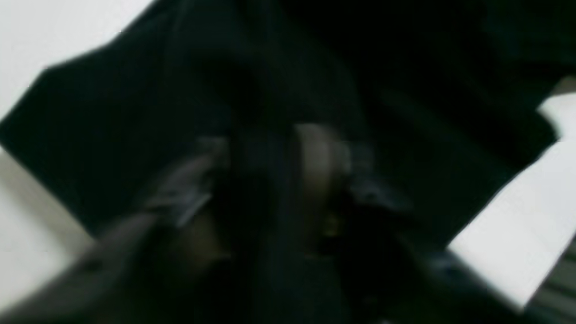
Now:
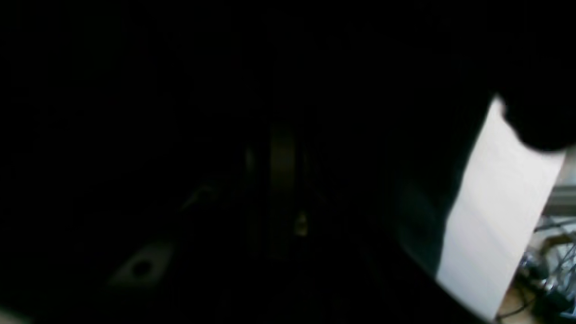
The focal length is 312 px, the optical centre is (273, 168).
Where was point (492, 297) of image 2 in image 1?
out of view
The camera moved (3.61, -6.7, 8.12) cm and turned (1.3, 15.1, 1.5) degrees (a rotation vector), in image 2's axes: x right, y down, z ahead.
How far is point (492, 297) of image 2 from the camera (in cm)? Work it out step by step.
Match in image 1: out of view, so can't triangulate
Depth by eye ≈ 15.8 cm
